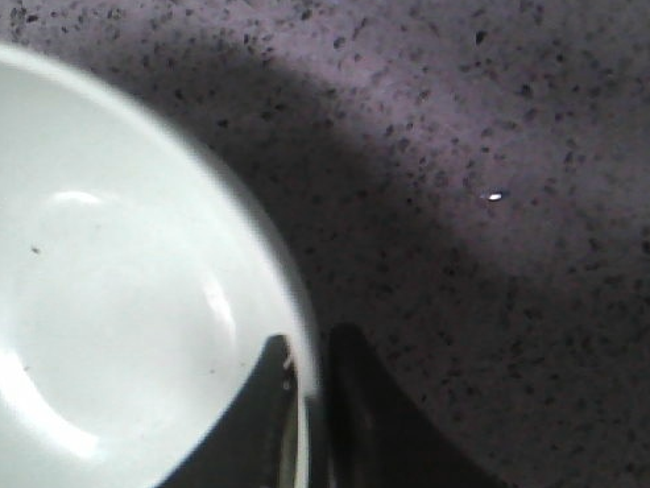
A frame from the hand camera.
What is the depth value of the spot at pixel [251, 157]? 16.1 cm
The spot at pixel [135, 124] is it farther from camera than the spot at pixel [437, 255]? no
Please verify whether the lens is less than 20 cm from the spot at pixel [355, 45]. yes
